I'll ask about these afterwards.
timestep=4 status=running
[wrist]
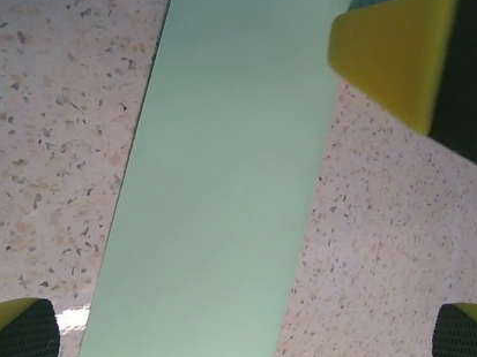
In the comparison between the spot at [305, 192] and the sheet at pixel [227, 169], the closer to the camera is the sheet at pixel [227, 169].
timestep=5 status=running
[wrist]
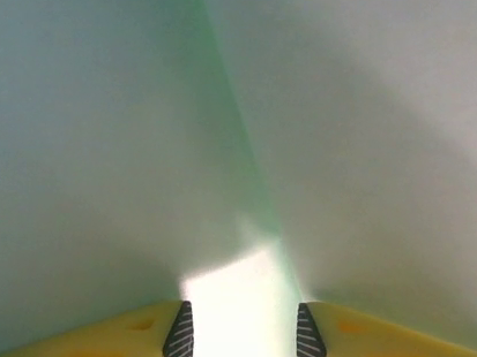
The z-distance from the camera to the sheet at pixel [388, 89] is three inches.
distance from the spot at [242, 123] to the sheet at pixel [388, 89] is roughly one inch
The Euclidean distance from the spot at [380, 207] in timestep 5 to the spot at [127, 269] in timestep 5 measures two inches.
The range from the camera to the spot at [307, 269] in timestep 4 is nine inches.
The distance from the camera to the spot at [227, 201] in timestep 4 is eight inches.
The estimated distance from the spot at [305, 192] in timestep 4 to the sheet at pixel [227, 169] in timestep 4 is two inches.
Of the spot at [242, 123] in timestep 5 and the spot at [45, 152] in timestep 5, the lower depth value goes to the spot at [45, 152] in timestep 5.
